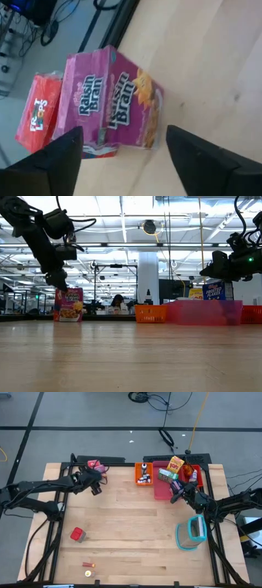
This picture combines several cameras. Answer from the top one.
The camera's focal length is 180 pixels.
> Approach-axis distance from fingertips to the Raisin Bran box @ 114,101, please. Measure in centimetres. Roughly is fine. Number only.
3
